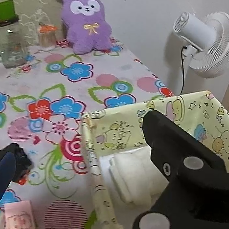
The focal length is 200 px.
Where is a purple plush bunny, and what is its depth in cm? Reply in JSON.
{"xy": [86, 21], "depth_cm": 55.0}
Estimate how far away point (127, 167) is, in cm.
24.7
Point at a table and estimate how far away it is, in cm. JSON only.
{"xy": [36, 89], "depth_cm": 44.8}
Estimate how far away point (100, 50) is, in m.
0.592
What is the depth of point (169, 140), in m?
0.081
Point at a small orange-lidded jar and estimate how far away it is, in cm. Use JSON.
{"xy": [47, 36], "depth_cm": 57.7}
